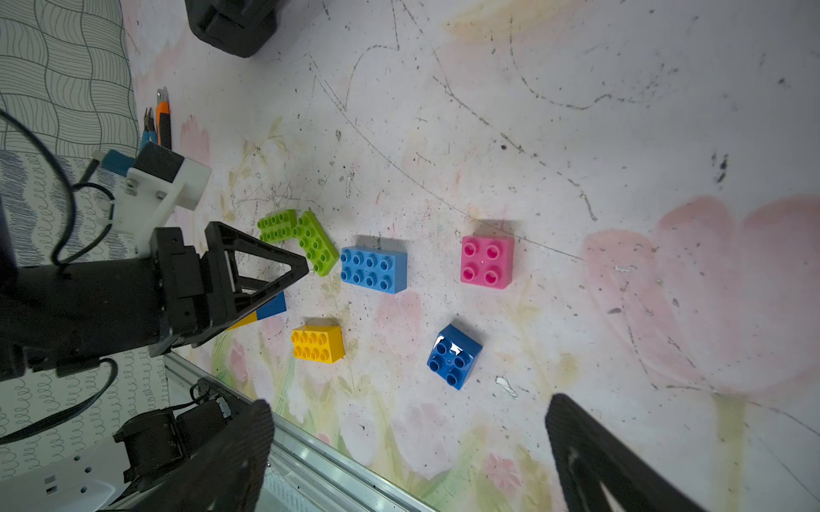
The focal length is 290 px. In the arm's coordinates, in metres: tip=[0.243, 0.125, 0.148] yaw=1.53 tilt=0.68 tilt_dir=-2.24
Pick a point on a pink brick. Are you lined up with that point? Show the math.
Pink brick: pixel (486, 260)
Going straight down, the gripper lands at: (511, 310)
Offset right in the picture ≈ -0.013 m
Offset up in the picture ≈ 0.035 m
Picture right, in the arm's axes = (cos(yaw), sin(yaw)) = (cos(1.53), sin(1.53)) = (0.041, 0.999)
Picture up, in the arm's axes = (-sin(yaw), cos(yaw)) = (-0.999, 0.041)
Move = offset right · picture right + offset up · picture up = -0.013 · (0.041, 0.999) + 0.035 · (-0.999, 0.041) = (-0.035, -0.012) m
Goal = tip + move = (0.243, 0.125) + (-0.035, -0.012) = (0.208, 0.113) m
Length of the move = √((-0.035)² + (-0.012)²) = 0.037 m
Lined up (within 0.02 m)? 0.037 ≥ 0.02, so no
